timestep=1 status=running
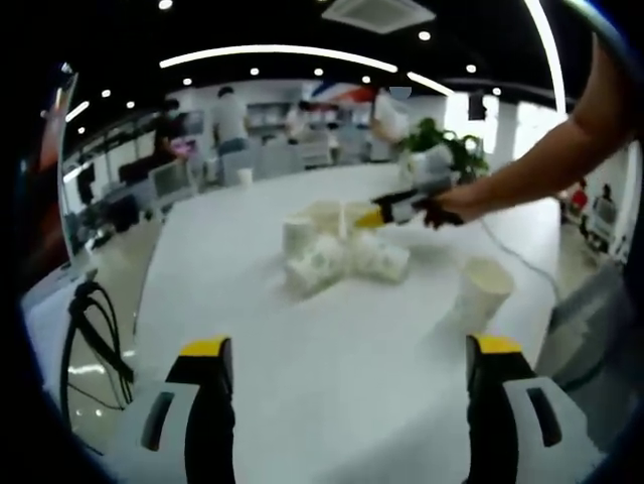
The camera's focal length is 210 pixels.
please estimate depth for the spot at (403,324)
Approx. 27.6 cm
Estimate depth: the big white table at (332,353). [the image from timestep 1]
Approx. 23.8 cm
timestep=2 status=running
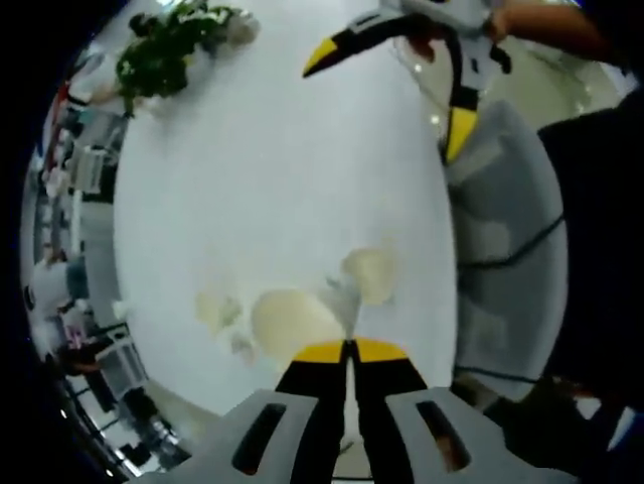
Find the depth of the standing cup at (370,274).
Approx. 25.6 cm
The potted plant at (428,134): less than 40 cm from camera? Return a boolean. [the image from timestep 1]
False
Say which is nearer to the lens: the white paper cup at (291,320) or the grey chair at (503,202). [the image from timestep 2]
The white paper cup
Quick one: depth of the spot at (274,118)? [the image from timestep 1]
Approx. 412.4 cm
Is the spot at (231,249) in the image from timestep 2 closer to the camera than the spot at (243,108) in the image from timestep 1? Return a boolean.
True
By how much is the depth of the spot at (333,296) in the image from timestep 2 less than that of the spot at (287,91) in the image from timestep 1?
381.6 cm
